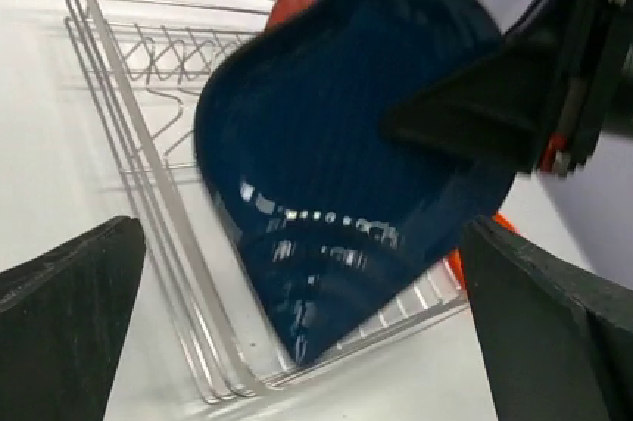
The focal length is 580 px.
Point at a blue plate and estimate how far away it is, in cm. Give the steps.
Position in the image: (337, 212)
Edge pixels: (235, 243), (490, 18)
Span in the image = sqrt((490 - 235)^2 + (243 - 18)^2) = 340 px
Real span: about 17.0 cm
Distance from the camera = focal length * real span / span in the image = 580 * 17.0 / 340 = 29.0 cm
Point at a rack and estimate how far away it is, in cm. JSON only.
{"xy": [153, 21], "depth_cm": 61.9}
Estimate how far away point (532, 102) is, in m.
0.273
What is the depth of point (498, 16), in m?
1.033
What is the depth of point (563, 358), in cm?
8.6
